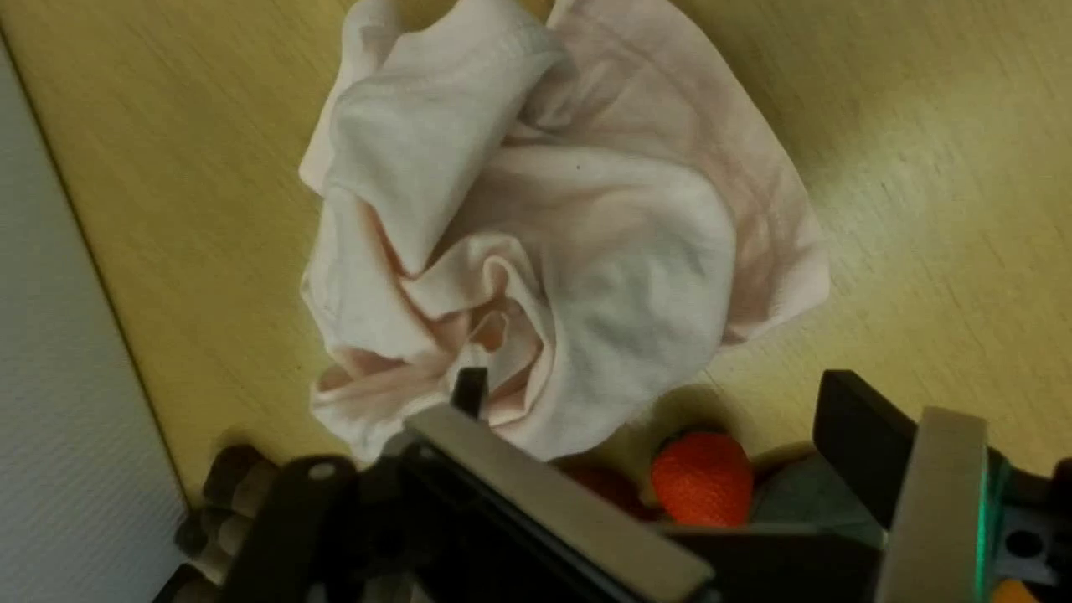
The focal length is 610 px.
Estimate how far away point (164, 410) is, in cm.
35.1
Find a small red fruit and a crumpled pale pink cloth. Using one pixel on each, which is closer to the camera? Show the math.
Small red fruit: at (703, 479), depth: about 27.9 cm
Crumpled pale pink cloth: at (620, 218), depth: about 21.2 cm
Compare the depths: 21.2 < 27.9
Answer: crumpled pale pink cloth
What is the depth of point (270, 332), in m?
0.316
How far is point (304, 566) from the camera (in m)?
0.083
